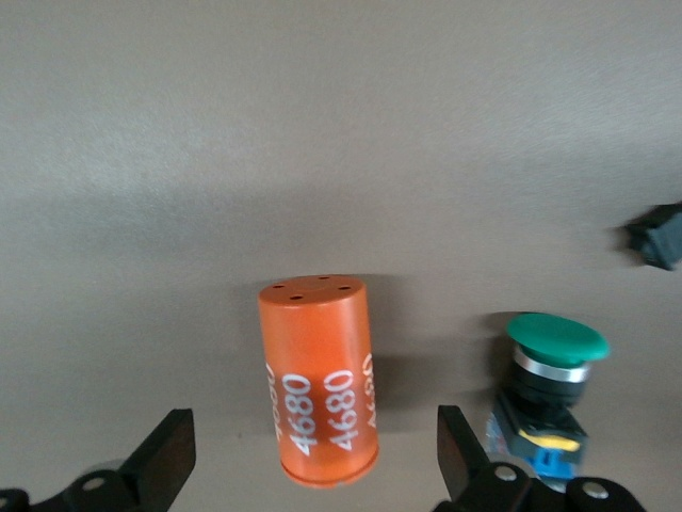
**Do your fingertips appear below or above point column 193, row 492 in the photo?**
above

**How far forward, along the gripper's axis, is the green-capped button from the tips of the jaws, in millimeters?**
approximately 7 mm

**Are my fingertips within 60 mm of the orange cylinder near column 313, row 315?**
yes

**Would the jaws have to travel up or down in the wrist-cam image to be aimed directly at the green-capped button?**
up

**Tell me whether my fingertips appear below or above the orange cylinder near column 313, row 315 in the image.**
below

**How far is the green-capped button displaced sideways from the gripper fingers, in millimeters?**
right: 99 mm

